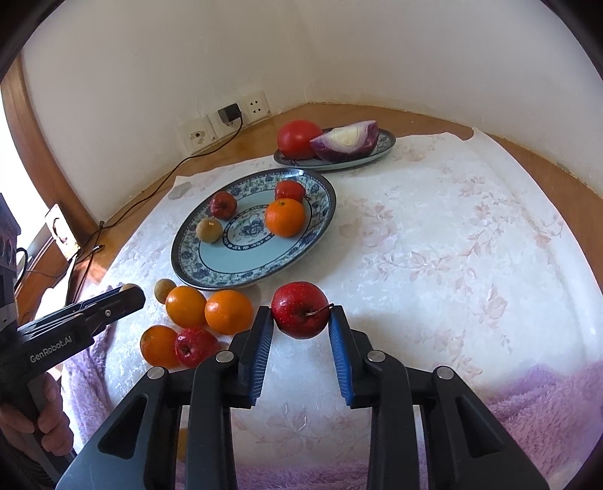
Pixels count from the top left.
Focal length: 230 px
Find which of pixel x=215, y=275 and pixel x=247, y=137 lies farther from the camera.
Answer: Pixel x=247, y=137.
Straight-line distance, pixel x=276, y=427 to pixel x=275, y=75? (Unit: centimetres) Round it.
Answer: About 78 cm.
Next, the distance between pixel x=234, y=160 and pixel x=288, y=359. (Unit: centimetres) Round it.
Answer: About 39 cm.
